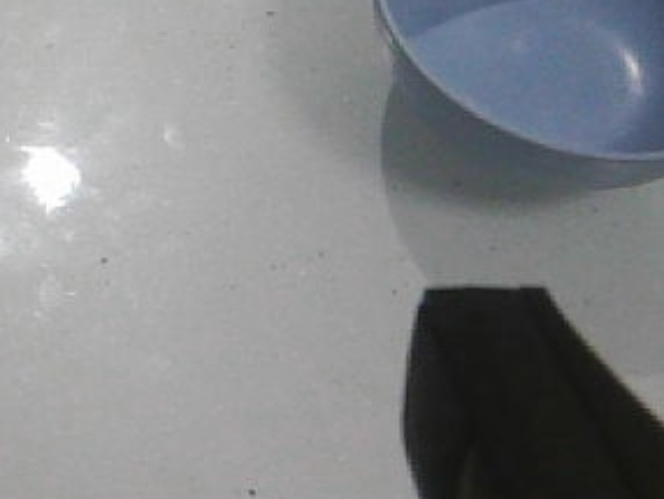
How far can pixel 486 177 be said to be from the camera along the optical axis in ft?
1.342

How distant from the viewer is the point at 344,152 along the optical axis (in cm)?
40.6

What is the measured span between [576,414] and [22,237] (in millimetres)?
303

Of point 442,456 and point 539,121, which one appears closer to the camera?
point 442,456

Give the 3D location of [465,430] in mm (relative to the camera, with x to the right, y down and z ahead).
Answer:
(10, 14, 98)

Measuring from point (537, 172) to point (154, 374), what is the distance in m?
0.137

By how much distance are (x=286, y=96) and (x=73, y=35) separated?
8.4cm

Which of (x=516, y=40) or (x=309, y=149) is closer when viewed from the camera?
(x=309, y=149)

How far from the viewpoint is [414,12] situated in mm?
425

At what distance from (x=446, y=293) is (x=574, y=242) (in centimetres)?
29.9

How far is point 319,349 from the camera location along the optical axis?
1.219 ft

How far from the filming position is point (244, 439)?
0.355 meters

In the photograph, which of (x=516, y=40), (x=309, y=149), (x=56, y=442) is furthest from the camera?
(x=516, y=40)

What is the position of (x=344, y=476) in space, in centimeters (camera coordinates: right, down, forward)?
(0.3, 6.6, 35.5)

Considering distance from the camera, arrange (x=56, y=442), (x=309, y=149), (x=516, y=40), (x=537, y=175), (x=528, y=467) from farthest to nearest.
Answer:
(x=516, y=40) > (x=309, y=149) > (x=537, y=175) > (x=56, y=442) > (x=528, y=467)

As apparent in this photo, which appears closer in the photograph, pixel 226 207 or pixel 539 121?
pixel 226 207

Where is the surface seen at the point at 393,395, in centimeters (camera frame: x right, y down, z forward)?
(1.8, 4.4, 36.8)

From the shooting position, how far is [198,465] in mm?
350

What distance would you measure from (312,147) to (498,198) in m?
0.066

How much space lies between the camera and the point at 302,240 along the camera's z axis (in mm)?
388

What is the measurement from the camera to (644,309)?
1.290ft

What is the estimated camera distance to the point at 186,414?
35.6cm

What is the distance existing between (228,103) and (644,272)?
0.492 ft
